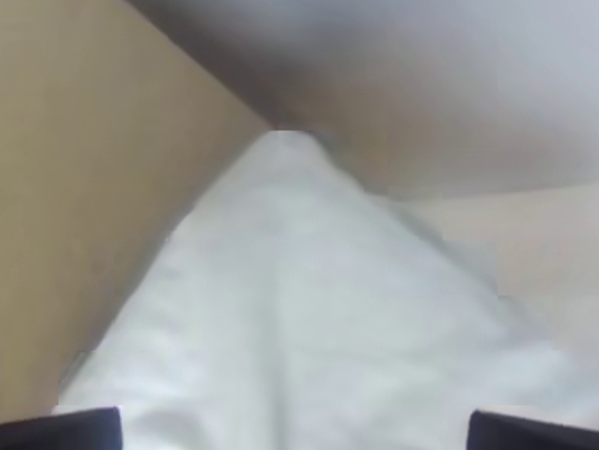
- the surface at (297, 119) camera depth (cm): 80.3
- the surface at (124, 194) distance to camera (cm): 31.5
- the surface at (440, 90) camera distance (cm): 71.5
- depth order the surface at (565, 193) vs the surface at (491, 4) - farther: surface at (565, 193)
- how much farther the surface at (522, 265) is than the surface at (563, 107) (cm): 43.8
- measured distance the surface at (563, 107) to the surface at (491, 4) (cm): 24.0
